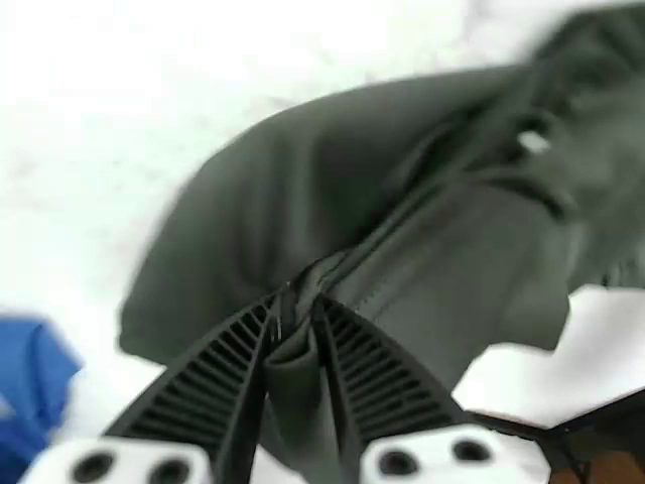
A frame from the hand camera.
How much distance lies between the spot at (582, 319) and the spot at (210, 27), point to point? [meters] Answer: around 0.204 m
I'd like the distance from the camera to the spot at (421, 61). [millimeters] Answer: around 145 mm
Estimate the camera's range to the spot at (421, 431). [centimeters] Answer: around 8.1 cm
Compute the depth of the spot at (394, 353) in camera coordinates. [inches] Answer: around 4.1 in
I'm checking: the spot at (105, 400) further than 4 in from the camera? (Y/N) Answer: Y
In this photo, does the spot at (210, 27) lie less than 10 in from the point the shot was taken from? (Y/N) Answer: Y
